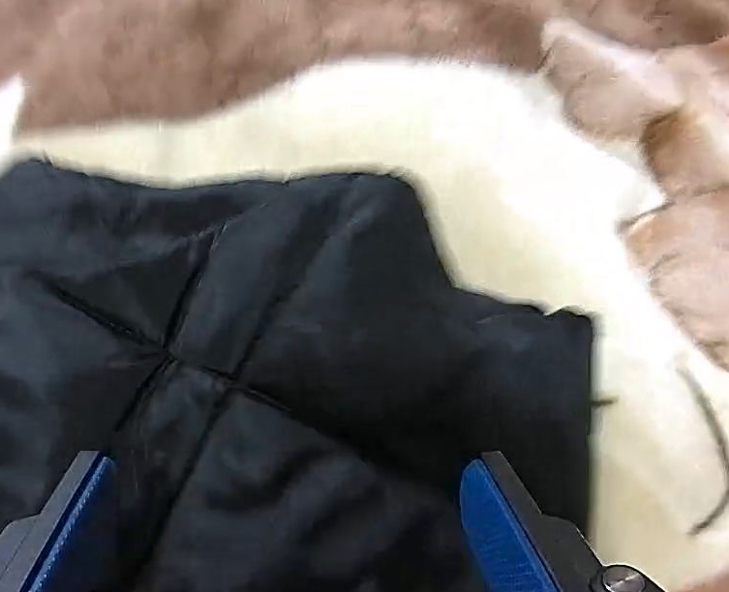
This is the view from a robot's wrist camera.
the spot at pixel 202,70 depth from viewpoint (mm)	302
the spot at pixel 569,354 vs the spot at pixel 40,78 farther	spot at pixel 40,78
the spot at pixel 626,225 z-depth (mm)	267
distance from camera to the spot at pixel 610,147 (mm)	291
estimated depth of the spot at pixel 705,44 (mm)	344
distance between the spot at pixel 610,147 and the spot at pixel 202,70 (mm)	222
estimated depth of the spot at pixel 234,71 (mm)	300
